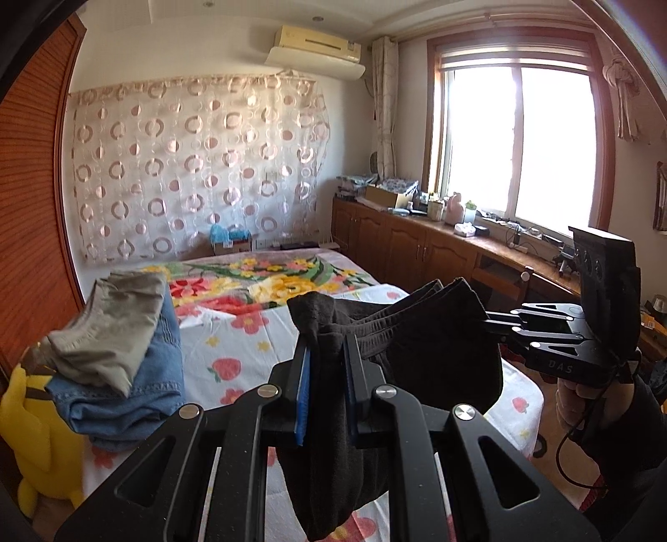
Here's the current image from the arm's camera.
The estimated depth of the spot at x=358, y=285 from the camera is one hundred twenty-four centimetres.
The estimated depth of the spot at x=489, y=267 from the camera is one hundred twenty-one centimetres.
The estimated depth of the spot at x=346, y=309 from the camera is sixteen centimetres.
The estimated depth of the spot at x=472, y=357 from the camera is sixteen centimetres.
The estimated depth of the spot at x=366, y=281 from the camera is one hundred twenty-nine centimetres.
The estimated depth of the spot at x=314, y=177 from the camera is two hundred eight centimetres.
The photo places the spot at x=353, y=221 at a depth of two hundred ten centimetres.
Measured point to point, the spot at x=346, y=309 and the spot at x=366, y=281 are one hundred fourteen centimetres apart.
